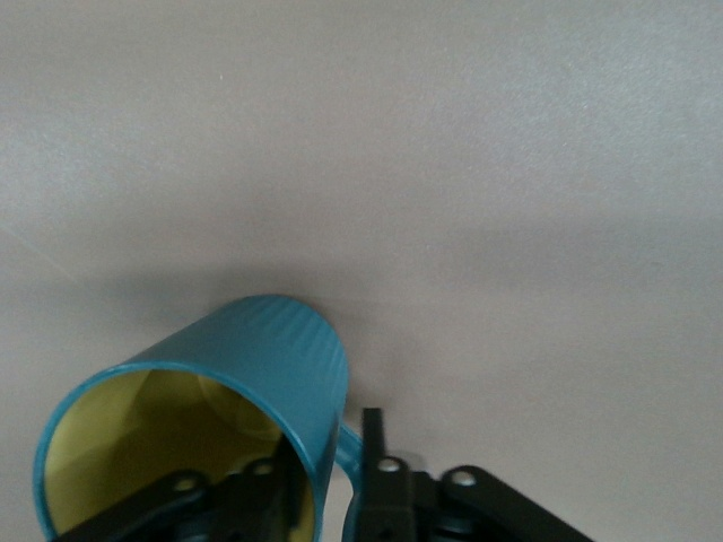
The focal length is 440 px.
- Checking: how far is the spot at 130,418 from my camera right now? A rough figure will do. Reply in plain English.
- 16 cm or so.
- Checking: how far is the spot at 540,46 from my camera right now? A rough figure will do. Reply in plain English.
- 18 cm.
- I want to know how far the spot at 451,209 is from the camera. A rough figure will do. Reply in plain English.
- It's roughly 19 cm from the lens.
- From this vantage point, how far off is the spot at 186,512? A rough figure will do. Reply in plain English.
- The spot at 186,512 sits about 10 cm away.
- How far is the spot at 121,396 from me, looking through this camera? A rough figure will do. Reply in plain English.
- It's 15 cm away.
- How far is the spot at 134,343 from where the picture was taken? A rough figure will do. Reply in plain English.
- I'd say 20 cm.
